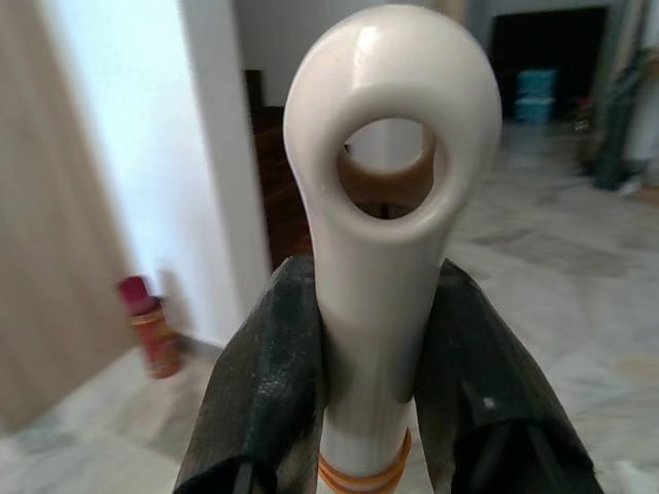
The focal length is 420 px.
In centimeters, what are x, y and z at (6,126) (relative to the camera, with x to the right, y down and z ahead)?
(-69.6, -25.6, 88.9)

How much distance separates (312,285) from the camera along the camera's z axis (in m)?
0.073

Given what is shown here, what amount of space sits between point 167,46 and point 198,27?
0.076 meters

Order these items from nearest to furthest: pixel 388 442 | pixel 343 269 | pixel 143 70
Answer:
1. pixel 343 269
2. pixel 388 442
3. pixel 143 70

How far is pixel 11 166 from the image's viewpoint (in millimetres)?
909

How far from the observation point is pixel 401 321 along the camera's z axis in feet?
0.220

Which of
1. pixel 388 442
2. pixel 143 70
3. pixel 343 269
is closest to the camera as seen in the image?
pixel 343 269

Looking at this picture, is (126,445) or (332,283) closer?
(332,283)

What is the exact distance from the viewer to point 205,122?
0.863 meters

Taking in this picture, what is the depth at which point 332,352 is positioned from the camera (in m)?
0.072

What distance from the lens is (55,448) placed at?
99.0 cm

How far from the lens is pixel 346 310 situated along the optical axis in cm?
6.6

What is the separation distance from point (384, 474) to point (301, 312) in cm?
5.8

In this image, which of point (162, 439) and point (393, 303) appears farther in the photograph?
point (162, 439)

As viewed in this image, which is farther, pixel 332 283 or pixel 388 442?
pixel 388 442

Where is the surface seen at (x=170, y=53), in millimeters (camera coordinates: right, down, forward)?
(-327, -387, 835)

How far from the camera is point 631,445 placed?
3.014 feet

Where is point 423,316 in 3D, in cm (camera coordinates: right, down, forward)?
(1.5, 1.2, 7.0)

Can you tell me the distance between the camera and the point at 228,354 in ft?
0.216

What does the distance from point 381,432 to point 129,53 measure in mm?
1001

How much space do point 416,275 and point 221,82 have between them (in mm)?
917

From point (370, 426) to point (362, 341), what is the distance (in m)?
0.027

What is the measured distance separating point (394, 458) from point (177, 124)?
92.1 centimetres
